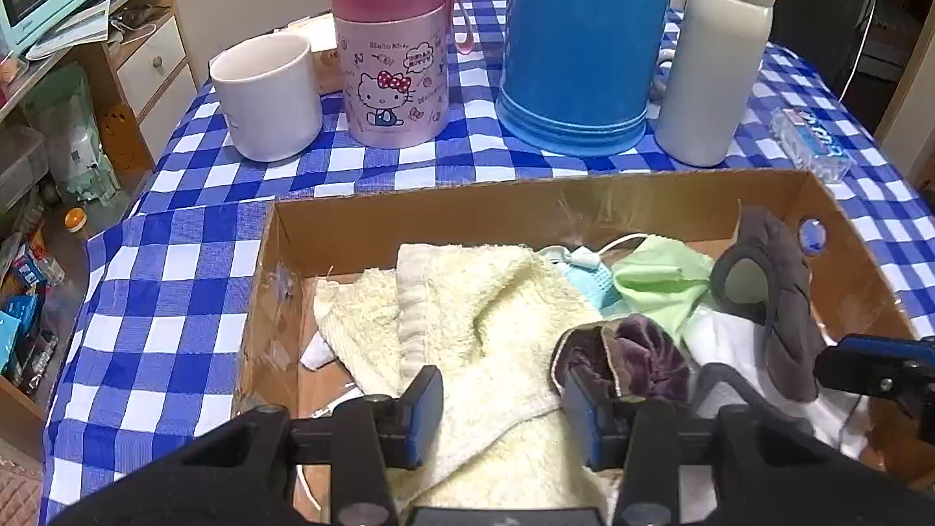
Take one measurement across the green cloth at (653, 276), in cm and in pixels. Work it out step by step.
Physical span ≈ 4.8 cm
Edges: (621, 258), (701, 304)
Apparent span = sqrt((701 - 621)^2 + (304 - 258)^2) = 92 px
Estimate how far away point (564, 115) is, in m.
0.356
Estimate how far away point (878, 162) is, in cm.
42.1
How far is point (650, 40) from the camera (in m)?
0.323
